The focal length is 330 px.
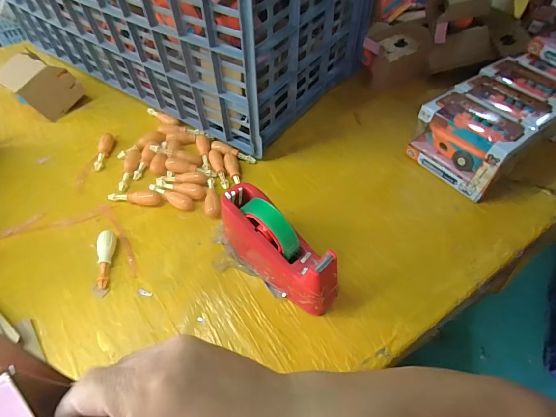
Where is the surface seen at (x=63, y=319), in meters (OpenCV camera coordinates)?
(-0.304, 0.158, 0.470)

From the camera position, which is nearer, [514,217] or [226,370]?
[226,370]

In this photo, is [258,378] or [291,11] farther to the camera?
[291,11]

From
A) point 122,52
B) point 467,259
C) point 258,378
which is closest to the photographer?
point 258,378

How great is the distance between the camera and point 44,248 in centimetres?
54.3

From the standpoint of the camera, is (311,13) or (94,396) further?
(311,13)

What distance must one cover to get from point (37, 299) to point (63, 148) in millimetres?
348

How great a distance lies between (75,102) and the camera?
0.763 metres

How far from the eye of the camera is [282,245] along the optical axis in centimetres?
44.5

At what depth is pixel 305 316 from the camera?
0.474 metres

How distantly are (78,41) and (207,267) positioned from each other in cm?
64.1

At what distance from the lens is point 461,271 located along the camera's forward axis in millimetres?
516

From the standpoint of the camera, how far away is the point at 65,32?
76.8 cm

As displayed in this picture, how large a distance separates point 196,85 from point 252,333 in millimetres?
447

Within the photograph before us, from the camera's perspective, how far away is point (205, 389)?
0.578ft

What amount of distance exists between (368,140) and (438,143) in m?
0.141

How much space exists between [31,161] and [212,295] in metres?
0.504

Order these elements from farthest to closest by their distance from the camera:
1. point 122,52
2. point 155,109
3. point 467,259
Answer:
1. point 155,109
2. point 122,52
3. point 467,259

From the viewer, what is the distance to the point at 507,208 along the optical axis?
0.596 m

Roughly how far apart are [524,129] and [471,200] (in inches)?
5.58

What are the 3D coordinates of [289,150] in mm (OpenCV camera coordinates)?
(23, -120, 683)

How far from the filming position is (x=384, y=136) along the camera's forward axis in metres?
0.721

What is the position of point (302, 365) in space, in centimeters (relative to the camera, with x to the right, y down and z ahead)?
(3.2, 20.5, 43.4)
